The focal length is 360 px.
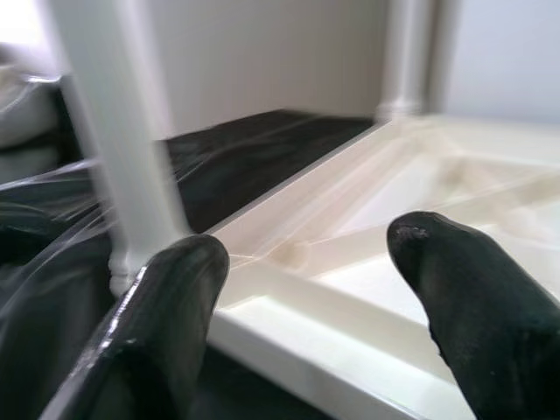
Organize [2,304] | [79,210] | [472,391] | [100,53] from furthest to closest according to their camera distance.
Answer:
[79,210] > [2,304] > [100,53] > [472,391]

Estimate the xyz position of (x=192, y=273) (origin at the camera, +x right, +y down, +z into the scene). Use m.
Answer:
(-0.019, 0.015, 0.077)

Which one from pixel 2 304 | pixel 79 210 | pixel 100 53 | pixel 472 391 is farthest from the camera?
pixel 79 210

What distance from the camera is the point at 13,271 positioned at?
0.323 m

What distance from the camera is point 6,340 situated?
25.2cm

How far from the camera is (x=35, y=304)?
0.281m

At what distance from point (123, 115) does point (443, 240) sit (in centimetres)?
17.6

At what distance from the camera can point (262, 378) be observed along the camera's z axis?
0.650ft

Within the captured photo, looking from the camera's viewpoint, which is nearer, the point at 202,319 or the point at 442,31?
the point at 202,319

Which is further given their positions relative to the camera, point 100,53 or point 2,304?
point 2,304

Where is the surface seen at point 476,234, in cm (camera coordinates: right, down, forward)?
(4.4, 0.6, 7.9)

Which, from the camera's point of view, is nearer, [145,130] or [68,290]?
[145,130]

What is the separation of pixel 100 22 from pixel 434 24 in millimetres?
518

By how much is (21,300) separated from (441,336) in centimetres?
32.8

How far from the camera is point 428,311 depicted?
8.5 cm

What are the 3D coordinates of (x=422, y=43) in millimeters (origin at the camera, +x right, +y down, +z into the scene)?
(217, -248, 540)

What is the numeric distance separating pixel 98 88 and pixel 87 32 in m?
0.026

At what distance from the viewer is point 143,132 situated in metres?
0.202

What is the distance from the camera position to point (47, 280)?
12.12 inches

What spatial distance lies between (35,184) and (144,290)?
0.538 metres

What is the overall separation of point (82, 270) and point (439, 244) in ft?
1.063

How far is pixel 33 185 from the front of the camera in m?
0.496

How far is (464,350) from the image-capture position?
0.070 metres
